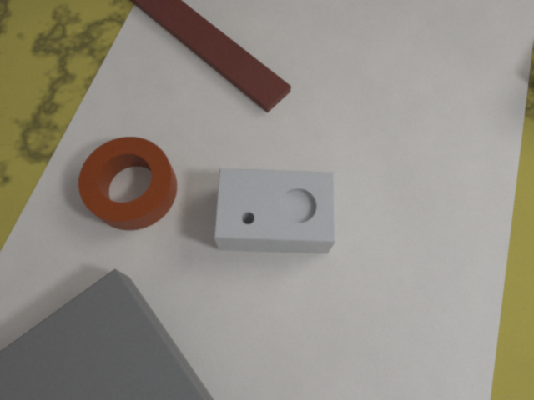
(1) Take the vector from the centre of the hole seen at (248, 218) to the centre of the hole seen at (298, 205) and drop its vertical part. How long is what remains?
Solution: 3 cm.
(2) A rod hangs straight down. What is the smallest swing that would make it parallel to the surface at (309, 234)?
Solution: 90 degrees.
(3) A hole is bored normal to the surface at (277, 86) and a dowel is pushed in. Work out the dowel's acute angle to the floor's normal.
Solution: 0 degrees.
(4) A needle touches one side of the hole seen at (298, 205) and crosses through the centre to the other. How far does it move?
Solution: 2 cm.
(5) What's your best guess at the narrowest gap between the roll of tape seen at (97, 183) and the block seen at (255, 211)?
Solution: 3 cm.
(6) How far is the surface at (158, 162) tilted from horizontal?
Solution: 0 degrees.
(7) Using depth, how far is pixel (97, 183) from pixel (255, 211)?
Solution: 10 cm.
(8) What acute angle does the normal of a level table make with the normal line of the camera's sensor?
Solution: 20 degrees.
